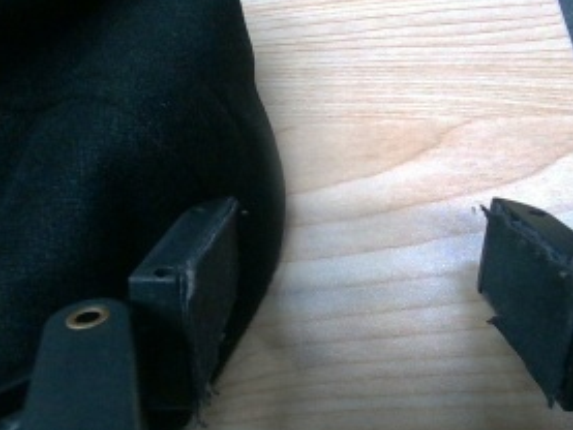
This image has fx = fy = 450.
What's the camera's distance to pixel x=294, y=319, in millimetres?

about 132 millimetres

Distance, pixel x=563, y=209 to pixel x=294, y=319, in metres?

about 0.088 metres

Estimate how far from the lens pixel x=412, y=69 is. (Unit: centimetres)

about 17.1 centimetres

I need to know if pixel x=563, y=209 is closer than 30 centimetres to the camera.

yes

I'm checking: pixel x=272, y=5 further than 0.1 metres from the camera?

yes

